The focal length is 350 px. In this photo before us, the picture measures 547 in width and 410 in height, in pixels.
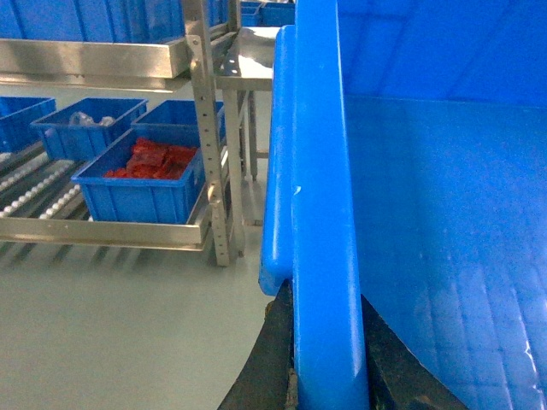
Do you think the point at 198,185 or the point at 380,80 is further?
the point at 198,185

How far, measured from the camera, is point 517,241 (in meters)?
0.266

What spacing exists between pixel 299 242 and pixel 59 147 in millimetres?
1730

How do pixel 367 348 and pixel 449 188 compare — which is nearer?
pixel 367 348

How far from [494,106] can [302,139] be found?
0.979ft

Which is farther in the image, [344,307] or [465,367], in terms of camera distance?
[465,367]

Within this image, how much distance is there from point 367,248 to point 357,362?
0.626 feet

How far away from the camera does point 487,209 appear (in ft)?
0.908

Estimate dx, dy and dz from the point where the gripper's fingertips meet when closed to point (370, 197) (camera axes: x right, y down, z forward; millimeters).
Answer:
(61, -34, 176)

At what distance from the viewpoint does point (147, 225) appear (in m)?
1.105

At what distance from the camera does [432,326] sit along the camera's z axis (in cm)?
23.4

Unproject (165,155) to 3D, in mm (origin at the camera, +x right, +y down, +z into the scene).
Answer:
(-460, -224, 1371)

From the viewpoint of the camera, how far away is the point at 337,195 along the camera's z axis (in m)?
0.087

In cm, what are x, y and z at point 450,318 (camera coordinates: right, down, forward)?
(11.6, 7.3, 23.7)

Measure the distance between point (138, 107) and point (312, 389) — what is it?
185.7 centimetres

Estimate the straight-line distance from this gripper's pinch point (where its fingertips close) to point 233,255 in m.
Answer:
1.441

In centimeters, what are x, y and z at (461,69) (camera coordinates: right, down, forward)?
(15.0, -11.9, 28.9)

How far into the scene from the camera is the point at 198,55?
0.888 metres

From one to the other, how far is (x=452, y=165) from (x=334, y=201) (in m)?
0.247

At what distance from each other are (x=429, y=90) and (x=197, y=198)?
1.006 m

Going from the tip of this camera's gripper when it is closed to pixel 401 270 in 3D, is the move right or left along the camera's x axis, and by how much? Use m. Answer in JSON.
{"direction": "right", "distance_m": 0.077}

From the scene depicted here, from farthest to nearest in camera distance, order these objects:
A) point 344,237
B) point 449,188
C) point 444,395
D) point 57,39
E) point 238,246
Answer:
1. point 238,246
2. point 57,39
3. point 449,188
4. point 344,237
5. point 444,395

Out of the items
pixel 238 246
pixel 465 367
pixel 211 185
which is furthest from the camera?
pixel 238 246

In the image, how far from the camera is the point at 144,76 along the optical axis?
2.673 ft

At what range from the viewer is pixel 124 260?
1.488 m

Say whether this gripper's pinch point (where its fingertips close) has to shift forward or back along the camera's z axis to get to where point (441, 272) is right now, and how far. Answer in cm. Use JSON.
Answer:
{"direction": "forward", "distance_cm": 15.2}

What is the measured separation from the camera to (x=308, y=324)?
73 millimetres
